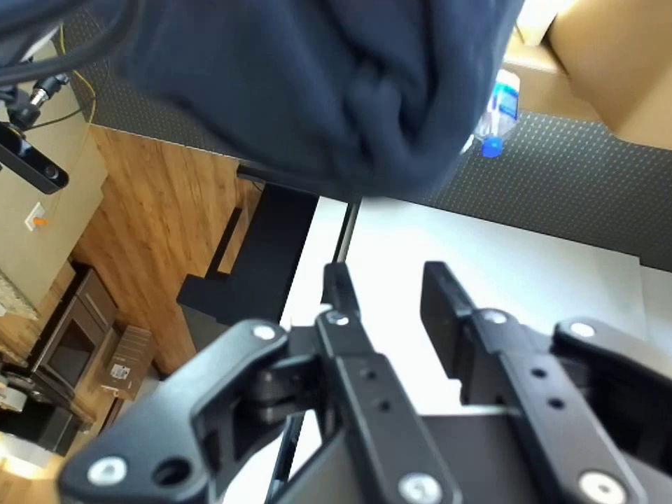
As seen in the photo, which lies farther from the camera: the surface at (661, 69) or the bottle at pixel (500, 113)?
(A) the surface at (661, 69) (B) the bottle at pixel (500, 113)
(B)
